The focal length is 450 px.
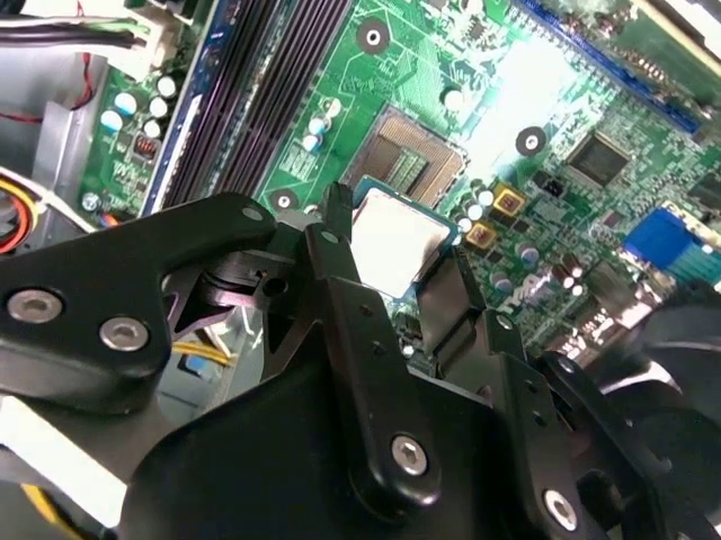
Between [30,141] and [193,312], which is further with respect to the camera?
[30,141]

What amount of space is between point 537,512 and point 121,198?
196 mm

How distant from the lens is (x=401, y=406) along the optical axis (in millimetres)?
70

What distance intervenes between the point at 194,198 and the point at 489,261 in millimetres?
136

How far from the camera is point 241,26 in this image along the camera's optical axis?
0.505ft

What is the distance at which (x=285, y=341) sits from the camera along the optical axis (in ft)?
0.33

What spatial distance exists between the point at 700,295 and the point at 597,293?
0.187 feet

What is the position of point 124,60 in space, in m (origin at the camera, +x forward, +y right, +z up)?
(0.143, -0.076, 0.067)

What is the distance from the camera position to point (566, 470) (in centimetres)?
7.7

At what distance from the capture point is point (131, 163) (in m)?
0.19

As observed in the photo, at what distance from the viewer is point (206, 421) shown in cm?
6.2

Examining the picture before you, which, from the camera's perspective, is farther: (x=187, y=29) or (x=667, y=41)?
(x=187, y=29)

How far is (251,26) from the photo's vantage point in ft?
0.51

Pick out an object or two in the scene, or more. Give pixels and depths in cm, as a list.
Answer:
- motherboard (541, 91): 17.0 cm
- empty socket (412, 162): 18.3 cm

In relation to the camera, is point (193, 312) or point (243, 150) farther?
point (243, 150)

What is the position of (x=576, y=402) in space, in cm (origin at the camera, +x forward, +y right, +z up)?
(10.8, 5.3, -3.3)

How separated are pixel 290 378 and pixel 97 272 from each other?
36mm

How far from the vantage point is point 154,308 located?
0.07 meters
